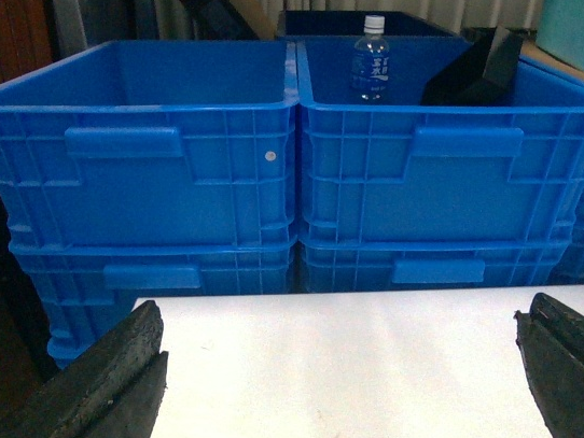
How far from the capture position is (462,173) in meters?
0.433

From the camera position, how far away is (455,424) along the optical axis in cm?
34.8

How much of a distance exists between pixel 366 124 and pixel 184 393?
0.292 metres

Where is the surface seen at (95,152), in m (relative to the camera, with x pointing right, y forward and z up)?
(-0.177, 0.398, 0.060)

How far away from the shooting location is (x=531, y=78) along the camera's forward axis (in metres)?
0.557

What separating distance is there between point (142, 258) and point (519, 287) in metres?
0.426

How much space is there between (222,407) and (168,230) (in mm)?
187

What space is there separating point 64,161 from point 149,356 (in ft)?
1.248

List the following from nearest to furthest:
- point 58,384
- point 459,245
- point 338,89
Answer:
1. point 58,384
2. point 459,245
3. point 338,89

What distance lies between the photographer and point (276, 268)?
487 millimetres

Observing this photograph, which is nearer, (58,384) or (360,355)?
(58,384)

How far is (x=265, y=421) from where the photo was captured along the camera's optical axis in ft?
1.166

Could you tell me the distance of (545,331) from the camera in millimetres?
89

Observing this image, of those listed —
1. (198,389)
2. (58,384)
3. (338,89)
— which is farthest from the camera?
(338,89)

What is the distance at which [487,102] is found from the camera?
61.0 centimetres

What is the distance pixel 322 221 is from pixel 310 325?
110 millimetres

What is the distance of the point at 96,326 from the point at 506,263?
1.608 feet

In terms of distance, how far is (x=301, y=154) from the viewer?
1.472ft

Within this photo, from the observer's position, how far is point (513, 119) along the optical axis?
39.9cm

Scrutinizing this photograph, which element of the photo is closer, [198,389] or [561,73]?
[198,389]

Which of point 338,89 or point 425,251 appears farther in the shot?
point 338,89

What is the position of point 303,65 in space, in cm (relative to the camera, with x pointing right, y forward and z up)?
(1.5, 57.1, 20.2)

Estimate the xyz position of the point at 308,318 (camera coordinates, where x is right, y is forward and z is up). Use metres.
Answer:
(0.018, 0.458, -0.105)
